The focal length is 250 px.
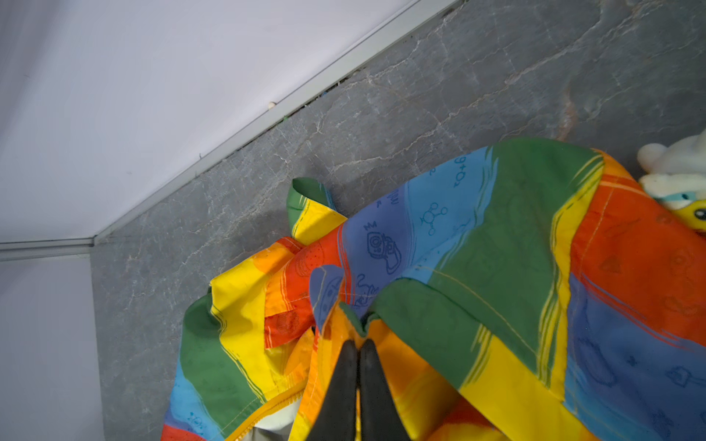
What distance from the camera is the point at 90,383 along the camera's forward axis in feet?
1.794

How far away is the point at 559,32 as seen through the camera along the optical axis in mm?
166

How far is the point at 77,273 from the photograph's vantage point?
0.592 metres

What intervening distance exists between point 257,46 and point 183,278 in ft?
1.095

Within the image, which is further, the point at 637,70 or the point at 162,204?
the point at 162,204

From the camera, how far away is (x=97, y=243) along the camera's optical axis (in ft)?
1.830

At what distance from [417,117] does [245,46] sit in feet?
0.564

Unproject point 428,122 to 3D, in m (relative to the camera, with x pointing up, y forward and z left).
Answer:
(0.070, 0.207, -0.060)

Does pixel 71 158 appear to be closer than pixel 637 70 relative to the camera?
No

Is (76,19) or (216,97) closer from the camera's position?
(76,19)

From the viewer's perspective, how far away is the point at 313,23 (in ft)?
0.746

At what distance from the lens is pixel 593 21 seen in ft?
0.520

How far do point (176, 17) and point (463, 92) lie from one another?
23.3 centimetres

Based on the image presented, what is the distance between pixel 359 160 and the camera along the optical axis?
0.237 m

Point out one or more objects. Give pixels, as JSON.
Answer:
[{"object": "small white-and-yellow soft toy", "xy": [672, 172]}]

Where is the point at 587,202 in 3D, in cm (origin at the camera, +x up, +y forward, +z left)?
(0.5, 13.0, -12.1)

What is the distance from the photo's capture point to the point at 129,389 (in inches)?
18.53

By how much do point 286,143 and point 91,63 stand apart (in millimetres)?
172
